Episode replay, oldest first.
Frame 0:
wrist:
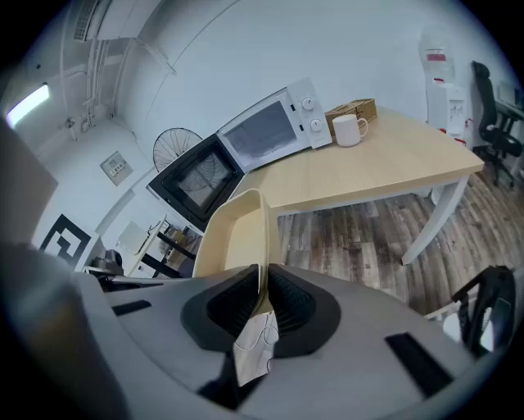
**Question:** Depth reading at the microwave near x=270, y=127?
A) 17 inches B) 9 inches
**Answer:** A

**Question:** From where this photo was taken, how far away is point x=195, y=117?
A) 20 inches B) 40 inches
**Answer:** B

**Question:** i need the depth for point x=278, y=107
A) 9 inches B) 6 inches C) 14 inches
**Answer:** C

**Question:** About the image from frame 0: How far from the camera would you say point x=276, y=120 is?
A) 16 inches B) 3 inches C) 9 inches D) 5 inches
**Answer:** A

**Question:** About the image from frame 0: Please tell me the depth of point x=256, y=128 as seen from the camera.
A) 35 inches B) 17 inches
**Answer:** B

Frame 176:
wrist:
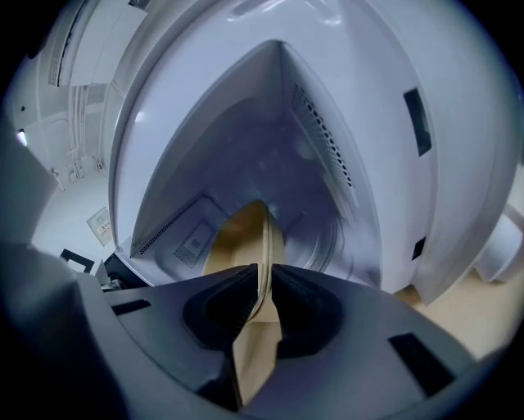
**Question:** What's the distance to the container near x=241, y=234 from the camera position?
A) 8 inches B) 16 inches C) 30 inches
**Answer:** A

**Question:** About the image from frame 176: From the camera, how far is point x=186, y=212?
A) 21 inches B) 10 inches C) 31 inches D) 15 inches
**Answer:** B

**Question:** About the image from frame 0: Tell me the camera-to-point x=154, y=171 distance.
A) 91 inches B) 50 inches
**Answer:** B

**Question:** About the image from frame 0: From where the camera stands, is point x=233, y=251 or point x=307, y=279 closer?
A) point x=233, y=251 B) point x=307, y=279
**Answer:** B

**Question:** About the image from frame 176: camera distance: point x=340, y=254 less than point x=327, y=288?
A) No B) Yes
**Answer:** A

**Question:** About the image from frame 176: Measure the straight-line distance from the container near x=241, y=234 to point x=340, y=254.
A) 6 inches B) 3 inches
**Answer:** A

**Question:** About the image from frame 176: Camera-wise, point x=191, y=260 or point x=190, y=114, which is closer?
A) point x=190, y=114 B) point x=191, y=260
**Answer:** A

